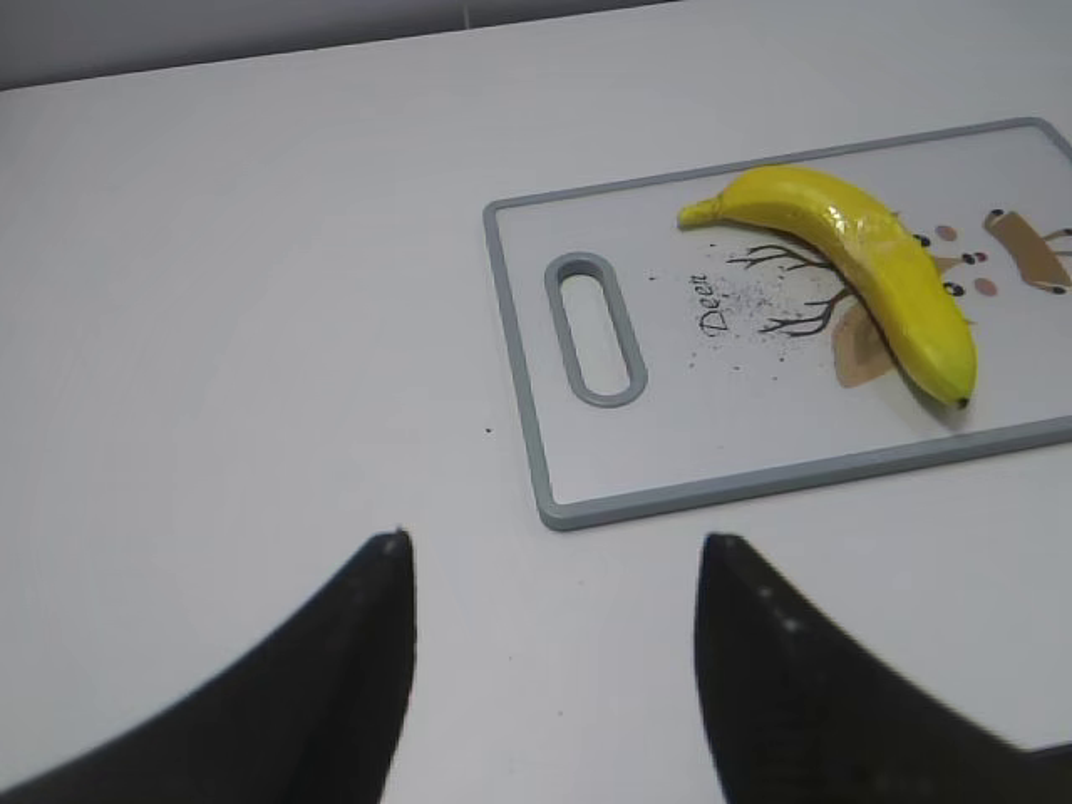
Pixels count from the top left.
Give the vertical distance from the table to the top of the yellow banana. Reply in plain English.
The top of the yellow banana is 3.6 centimetres above the table.
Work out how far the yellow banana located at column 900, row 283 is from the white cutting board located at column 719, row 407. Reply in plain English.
In the real scene, the yellow banana located at column 900, row 283 and the white cutting board located at column 719, row 407 are separated by 10.9 centimetres, point to point.
